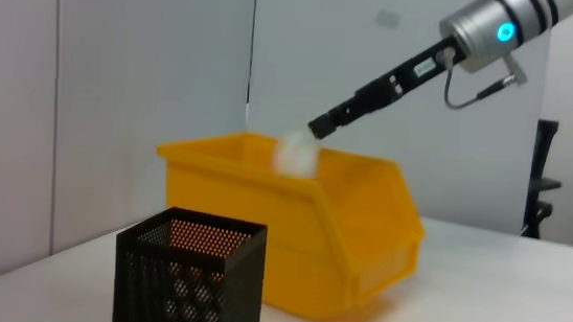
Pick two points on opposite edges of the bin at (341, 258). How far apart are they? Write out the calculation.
Physical span ≈ 23.3 cm
Edge pixels: (167, 203), (417, 253)
Span in the image = √((417 − 167)² + (253 − 203)²) = 255 px
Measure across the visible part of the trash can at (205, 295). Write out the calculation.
Physical span ≈ 9.4 cm
Edge pixels: (114, 291), (260, 299)
Span in the image = √((260 − 114)² + (299 − 291)²) = 146 px
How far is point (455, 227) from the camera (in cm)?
82.6
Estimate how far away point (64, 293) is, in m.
0.548
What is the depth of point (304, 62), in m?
0.931
